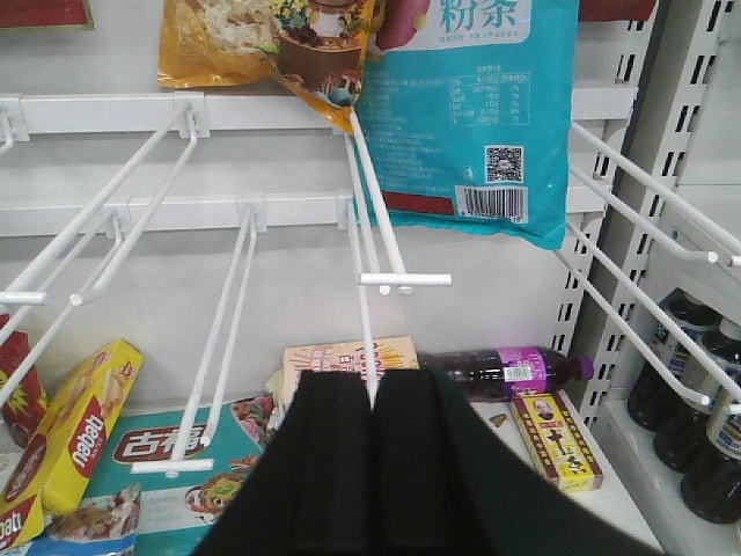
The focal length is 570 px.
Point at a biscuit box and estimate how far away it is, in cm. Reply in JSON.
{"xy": [562, 456], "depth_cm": 60.1}
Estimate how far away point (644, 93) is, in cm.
60.4
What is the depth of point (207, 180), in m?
0.545
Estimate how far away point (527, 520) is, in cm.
6.4
